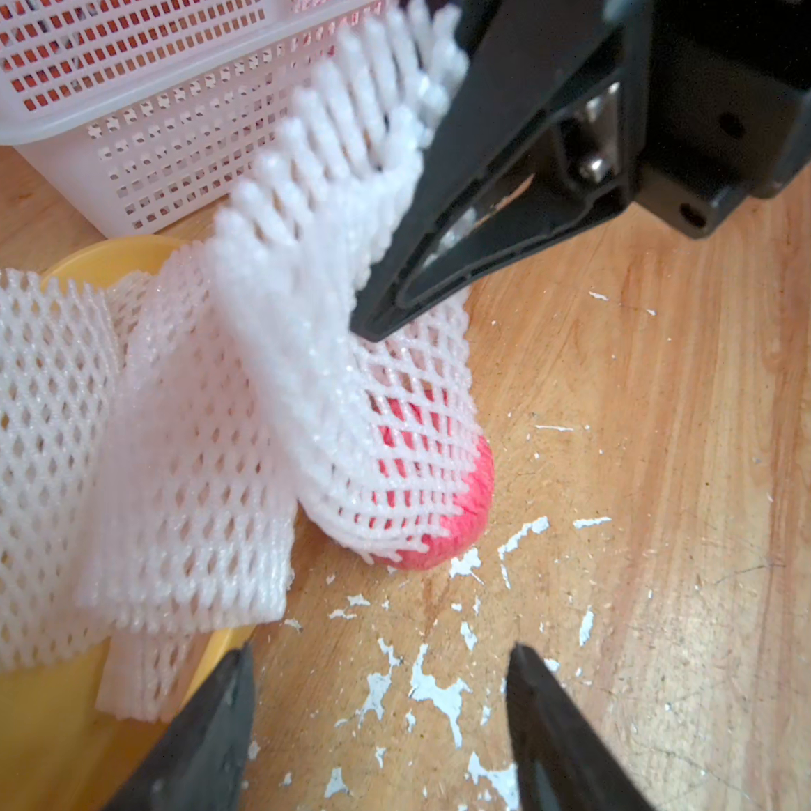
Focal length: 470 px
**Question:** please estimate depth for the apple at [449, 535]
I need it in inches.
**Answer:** 6.9 in.

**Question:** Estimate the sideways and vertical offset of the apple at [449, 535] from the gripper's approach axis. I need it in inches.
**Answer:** The gripper should go 1.0 in to the right and 1.3 in down.

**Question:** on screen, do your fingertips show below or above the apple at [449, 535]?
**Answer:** The fingertips appear below the apple at [449, 535] in the camera image.

